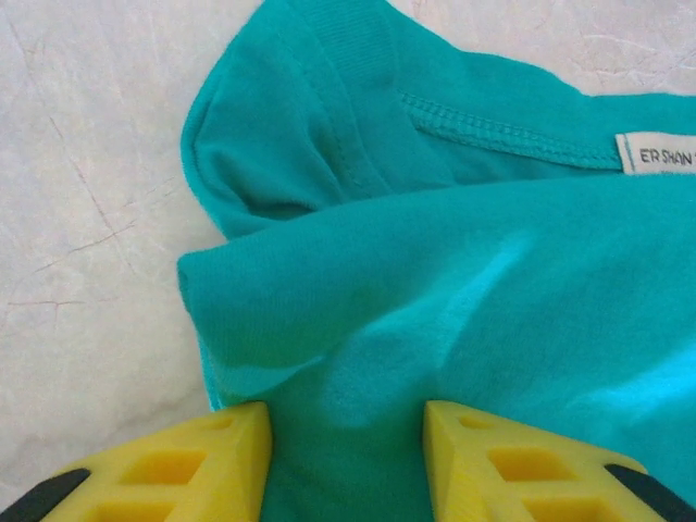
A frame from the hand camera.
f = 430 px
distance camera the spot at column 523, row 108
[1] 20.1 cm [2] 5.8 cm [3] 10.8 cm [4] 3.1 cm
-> 3
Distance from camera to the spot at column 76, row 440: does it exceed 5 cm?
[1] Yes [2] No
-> 1
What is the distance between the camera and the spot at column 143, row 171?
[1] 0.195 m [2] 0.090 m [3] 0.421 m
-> 2
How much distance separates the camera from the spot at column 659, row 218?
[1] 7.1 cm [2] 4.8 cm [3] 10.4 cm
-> 3
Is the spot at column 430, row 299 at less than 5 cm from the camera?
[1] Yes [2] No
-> 2
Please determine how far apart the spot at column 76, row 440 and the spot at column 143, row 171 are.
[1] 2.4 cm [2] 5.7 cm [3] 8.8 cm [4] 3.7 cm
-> 2
